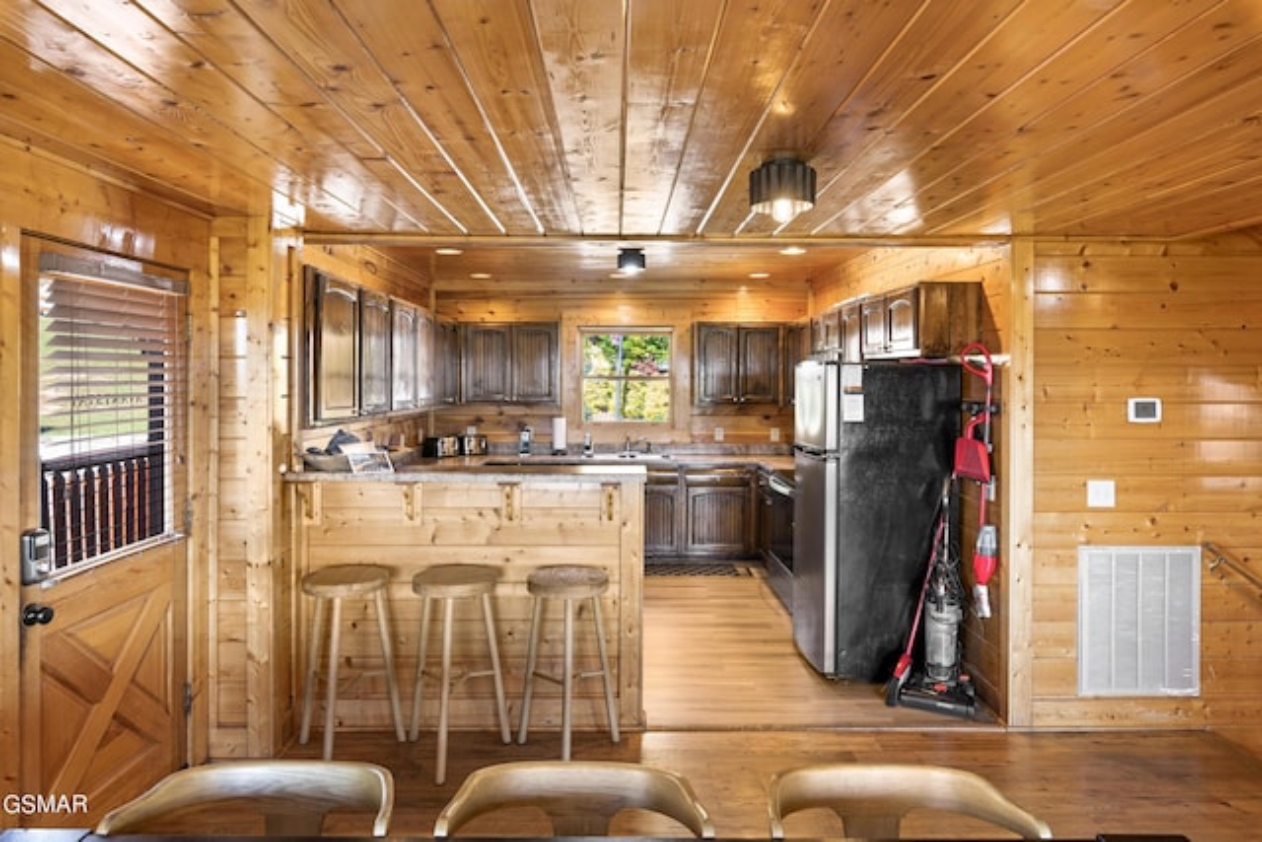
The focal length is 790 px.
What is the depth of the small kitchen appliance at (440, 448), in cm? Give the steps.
Opposite edges: (421, 448), (460, 446)
Real size ≈ 32.6 cm
Size in the image = √((460 - 421)² + (448 - 446)²) = 39 px
Depth = focal length · real size / size in the image = 790 · 32.6 / 39 = 660.4 cm
